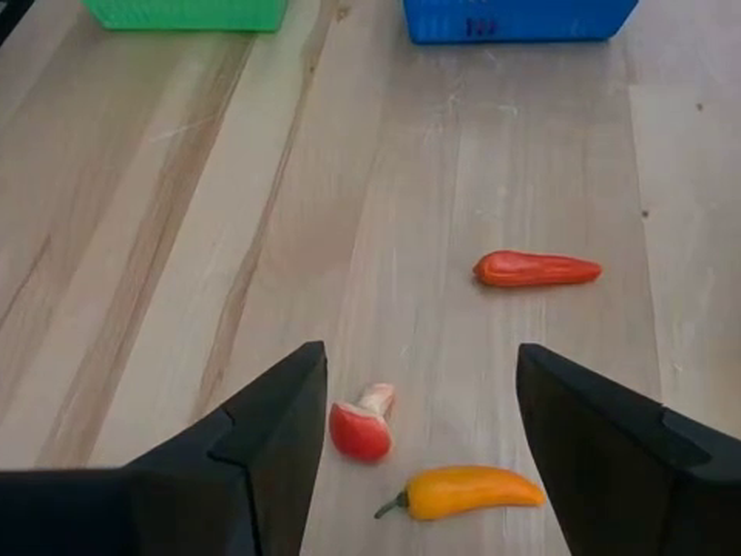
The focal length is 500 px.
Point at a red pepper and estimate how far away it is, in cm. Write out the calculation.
Pixel: (537, 271)
Endpoints: (473, 269), (601, 269)
Size in the image = 601 - 473 = 128 px
True size: about 5.8 cm
Distance = focal length * true size / size in the image = 500 * 5.8 / 128 = 22.7 cm
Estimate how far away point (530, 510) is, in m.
0.188
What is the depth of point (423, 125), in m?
0.285
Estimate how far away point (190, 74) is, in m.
0.319
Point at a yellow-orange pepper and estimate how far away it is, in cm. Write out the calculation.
Pixel: (466, 493)
Endpoints: (395, 499), (531, 480)
Size in the image = sqrt((531 - 395)^2 + (499 - 480)^2) = 137 px
True size: about 5.1 cm
Distance = focal length * true size / size in the image = 500 * 5.1 / 137 = 18.6 cm
